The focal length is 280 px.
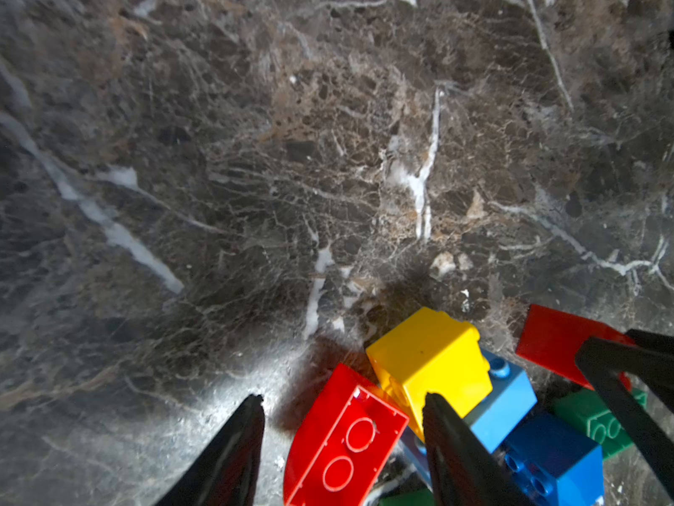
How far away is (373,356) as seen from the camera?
130mm

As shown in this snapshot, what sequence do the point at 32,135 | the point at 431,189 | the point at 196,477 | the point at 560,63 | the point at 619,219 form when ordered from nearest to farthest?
1. the point at 196,477
2. the point at 32,135
3. the point at 431,189
4. the point at 560,63
5. the point at 619,219

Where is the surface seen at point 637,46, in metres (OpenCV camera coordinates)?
(0.214, -0.138, 0.196)

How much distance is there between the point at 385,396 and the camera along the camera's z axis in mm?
122

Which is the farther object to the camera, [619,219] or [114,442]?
[619,219]

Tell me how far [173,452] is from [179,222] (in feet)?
0.273

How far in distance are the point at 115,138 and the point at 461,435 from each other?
0.136 meters

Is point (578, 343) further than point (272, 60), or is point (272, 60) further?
point (578, 343)

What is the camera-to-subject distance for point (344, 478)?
0.378 feet

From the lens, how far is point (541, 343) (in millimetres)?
166

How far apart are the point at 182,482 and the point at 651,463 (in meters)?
0.167

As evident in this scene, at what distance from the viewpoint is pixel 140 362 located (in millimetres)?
105

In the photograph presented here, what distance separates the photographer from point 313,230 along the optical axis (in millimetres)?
124

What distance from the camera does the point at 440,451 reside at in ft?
0.269

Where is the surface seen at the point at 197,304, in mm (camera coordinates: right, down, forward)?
(-54, 18, 110)

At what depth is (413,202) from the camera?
0.141m

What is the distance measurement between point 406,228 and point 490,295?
7.0 cm

